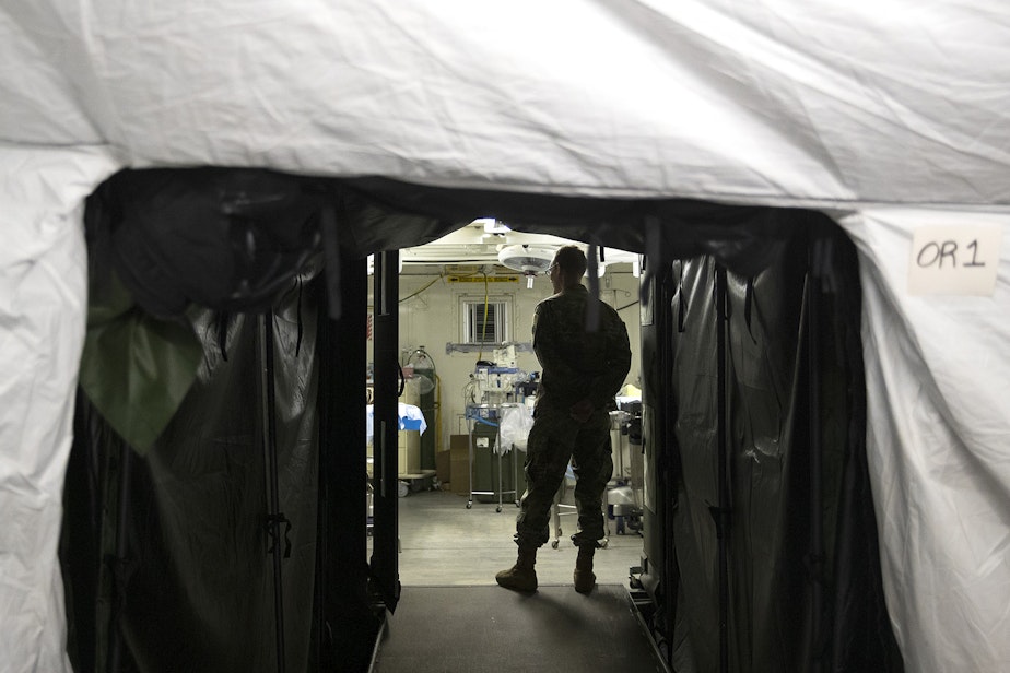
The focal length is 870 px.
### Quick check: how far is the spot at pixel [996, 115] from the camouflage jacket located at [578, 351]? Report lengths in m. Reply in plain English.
As the crow flies, the spot at pixel [996, 115] to the camouflage jacket located at [578, 351] is 2.77 m.

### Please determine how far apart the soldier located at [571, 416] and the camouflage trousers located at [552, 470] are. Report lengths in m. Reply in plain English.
The soldier located at [571, 416] and the camouflage trousers located at [552, 470] are 0.31 m apart.

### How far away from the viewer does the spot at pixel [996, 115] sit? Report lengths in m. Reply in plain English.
The spot at pixel [996, 115] sits 2.03 m from the camera.

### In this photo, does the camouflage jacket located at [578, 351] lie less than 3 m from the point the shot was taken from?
no

